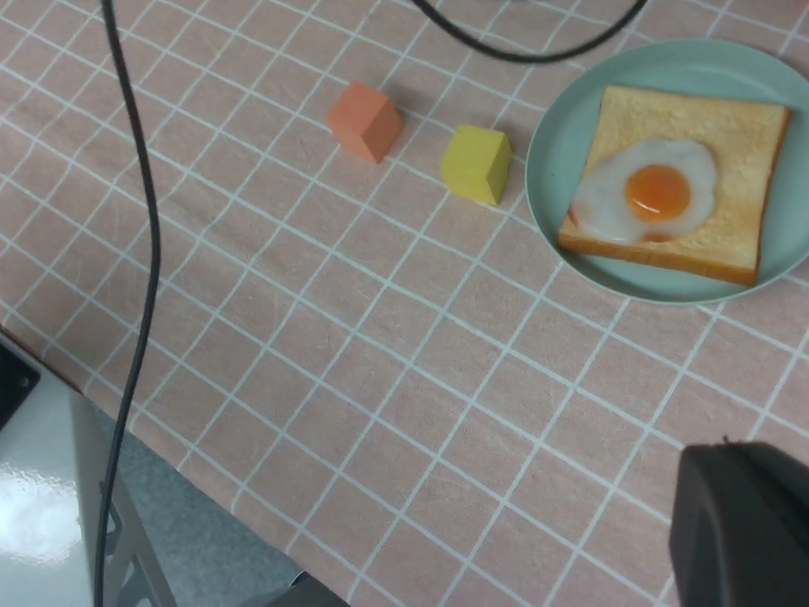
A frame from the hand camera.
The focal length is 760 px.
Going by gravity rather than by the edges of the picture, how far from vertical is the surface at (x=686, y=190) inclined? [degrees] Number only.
86
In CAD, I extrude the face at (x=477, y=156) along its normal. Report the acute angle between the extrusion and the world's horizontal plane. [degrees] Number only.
87
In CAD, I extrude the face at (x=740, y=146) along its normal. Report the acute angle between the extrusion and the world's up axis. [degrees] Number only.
9
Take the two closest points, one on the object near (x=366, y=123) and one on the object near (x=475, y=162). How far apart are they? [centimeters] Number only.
5.5
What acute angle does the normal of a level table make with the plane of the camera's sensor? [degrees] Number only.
63
